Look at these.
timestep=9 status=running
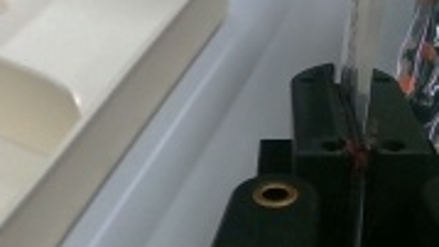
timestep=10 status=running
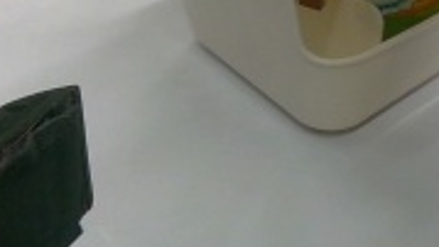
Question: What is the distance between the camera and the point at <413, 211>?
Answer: roughly 21.4 centimeters

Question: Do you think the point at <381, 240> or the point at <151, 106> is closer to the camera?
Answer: the point at <381, 240>

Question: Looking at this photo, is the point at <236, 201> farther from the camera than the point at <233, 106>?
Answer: no

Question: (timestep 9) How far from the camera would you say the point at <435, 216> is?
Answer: roughly 6.7 centimeters

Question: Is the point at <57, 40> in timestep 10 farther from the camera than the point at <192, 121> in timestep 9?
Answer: yes

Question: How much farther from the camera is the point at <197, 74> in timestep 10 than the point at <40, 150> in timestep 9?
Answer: 4.9 centimeters

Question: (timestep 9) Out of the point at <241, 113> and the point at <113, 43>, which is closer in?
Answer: the point at <241, 113>

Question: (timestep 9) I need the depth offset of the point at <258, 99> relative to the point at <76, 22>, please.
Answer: roughly -4.7 centimeters

